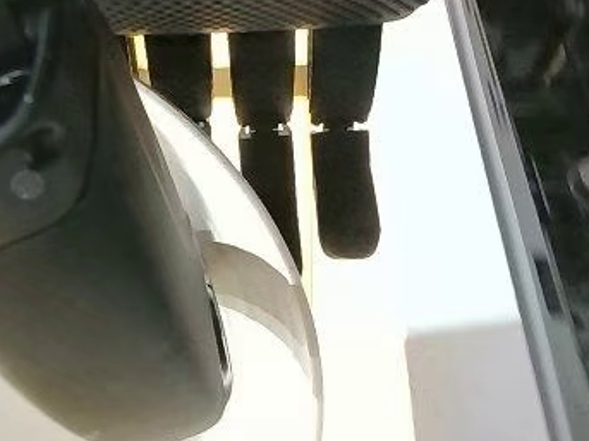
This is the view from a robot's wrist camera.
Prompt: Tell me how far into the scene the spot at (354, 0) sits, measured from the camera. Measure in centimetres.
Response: 7.5cm

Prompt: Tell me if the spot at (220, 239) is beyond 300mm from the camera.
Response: no

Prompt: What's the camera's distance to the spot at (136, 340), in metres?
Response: 0.070m

